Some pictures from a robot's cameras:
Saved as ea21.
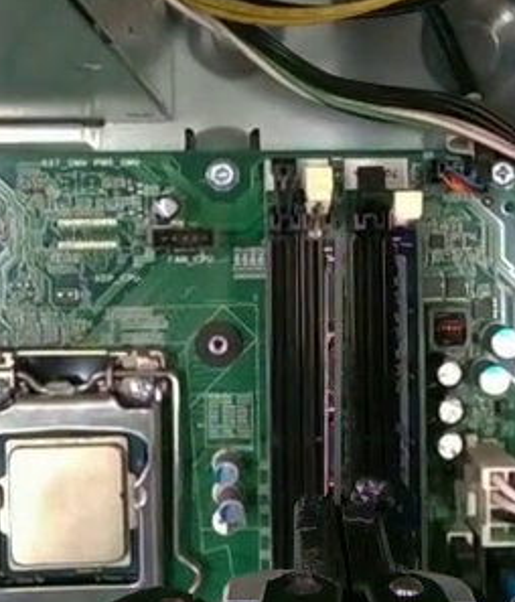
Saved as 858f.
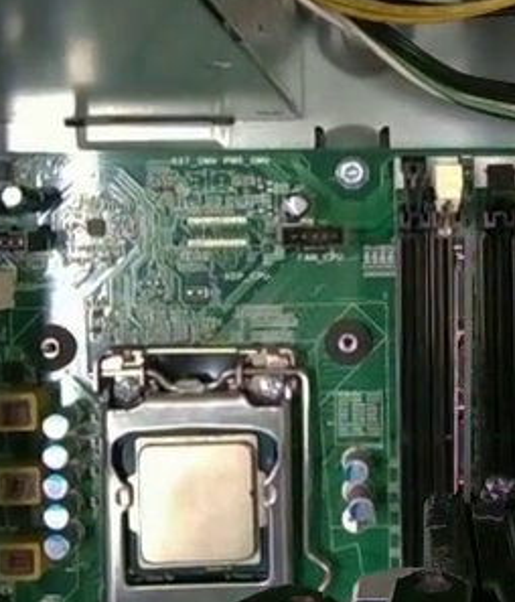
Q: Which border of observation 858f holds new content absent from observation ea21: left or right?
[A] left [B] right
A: A
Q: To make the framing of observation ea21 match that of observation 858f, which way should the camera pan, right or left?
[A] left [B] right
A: A
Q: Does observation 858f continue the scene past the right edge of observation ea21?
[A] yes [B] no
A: B
